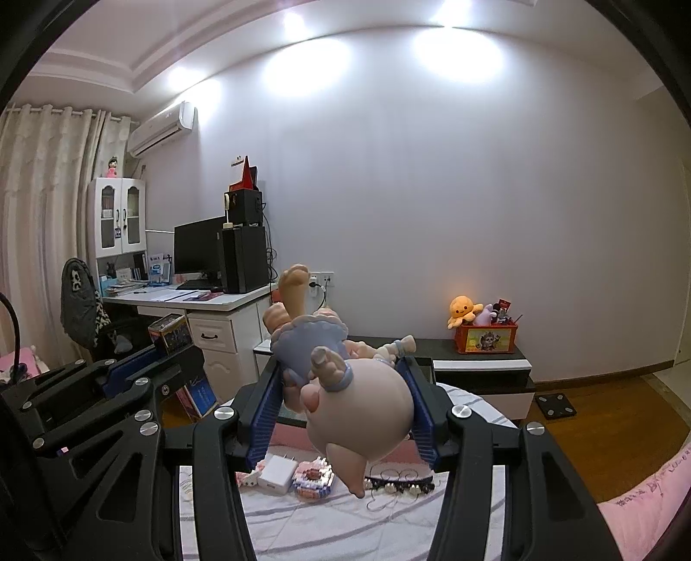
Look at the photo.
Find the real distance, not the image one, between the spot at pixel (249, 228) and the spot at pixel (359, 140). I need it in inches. ~31.8in
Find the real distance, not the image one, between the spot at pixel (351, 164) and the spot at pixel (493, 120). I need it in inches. ~36.3in
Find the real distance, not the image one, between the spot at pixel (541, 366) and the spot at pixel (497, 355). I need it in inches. ~21.6in
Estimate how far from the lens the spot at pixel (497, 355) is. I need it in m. That's 1.171m.
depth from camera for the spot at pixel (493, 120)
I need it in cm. That's 111.0cm.
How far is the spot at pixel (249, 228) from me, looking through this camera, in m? I'd say 1.372m.
